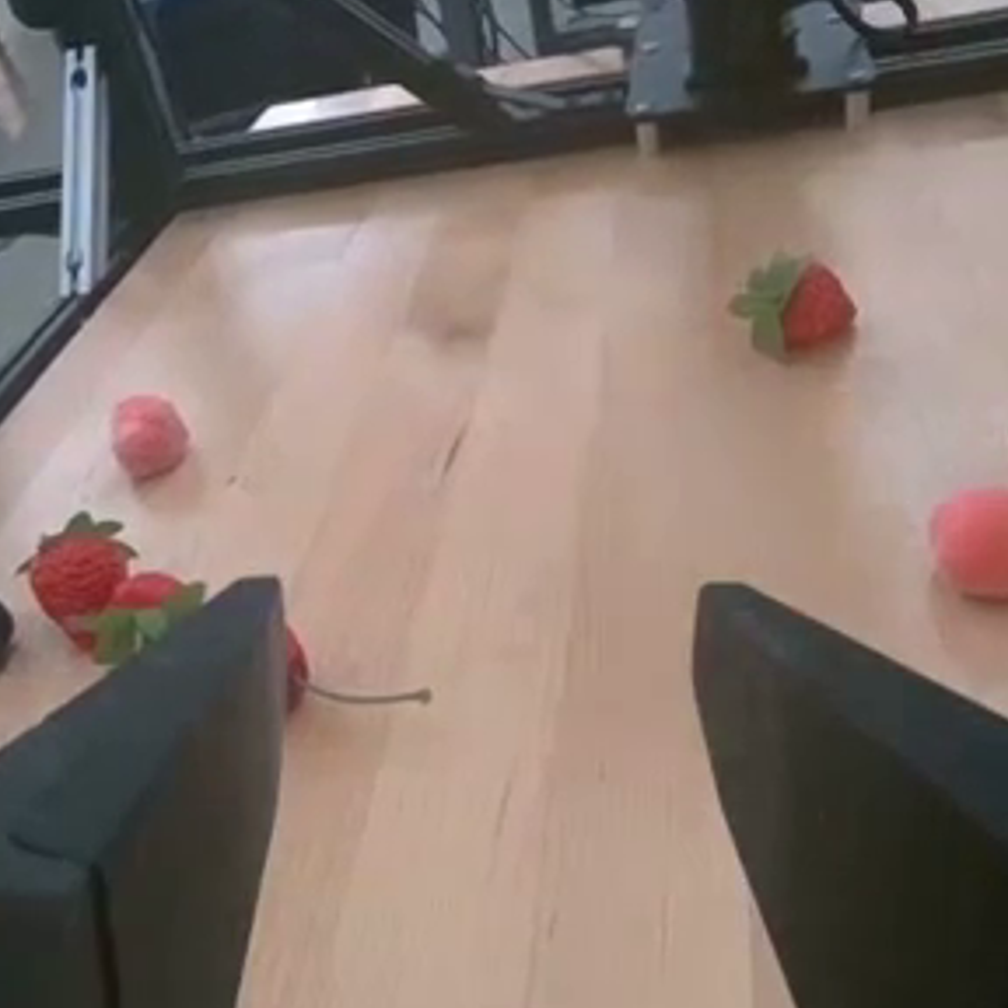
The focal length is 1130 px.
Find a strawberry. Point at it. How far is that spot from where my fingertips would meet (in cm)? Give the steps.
Where the fingertips would meet: pixel (502, 654), depth ≈ 10.9 cm
Strawberry: pixel (799, 309), depth ≈ 41.9 cm
Forward = object depth - fingertip depth = 41.9 - 10.9 = 31.0 cm
Right of the fingertips ≈ 14.0 cm
Down from the fingertips ≈ -7.5 cm
Distance = √(forward² + right² + down²) = √(31.0² + 14.0² + (-7.5)²) = 34.8 cm
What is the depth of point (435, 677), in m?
0.332
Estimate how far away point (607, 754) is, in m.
0.294
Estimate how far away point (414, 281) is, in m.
0.561
